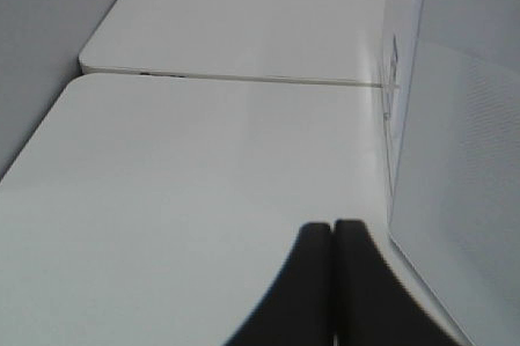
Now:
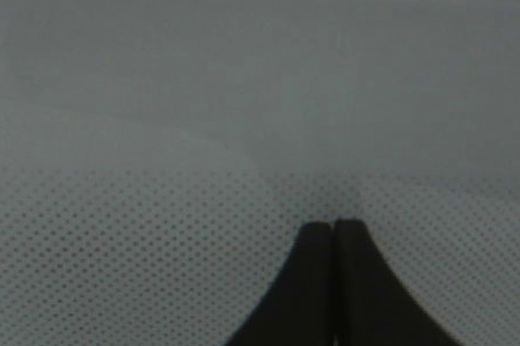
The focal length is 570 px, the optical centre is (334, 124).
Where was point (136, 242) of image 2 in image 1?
out of view
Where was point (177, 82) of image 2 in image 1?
out of view
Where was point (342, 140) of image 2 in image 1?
out of view
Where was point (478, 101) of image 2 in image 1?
out of view
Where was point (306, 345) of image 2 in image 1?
on the gripper
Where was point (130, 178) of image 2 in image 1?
out of view
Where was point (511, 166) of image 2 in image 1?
out of view
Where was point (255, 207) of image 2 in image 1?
out of view
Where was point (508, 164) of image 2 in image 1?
out of view
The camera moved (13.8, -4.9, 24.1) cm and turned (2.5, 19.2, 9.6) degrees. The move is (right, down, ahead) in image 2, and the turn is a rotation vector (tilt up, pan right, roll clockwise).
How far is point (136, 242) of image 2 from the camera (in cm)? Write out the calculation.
Same point in image 1: out of view, so can't triangulate
Depth ~ 12.9 cm
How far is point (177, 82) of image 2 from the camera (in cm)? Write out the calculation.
Same point in image 1: out of view, so can't triangulate
Depth ~ 11.4 cm
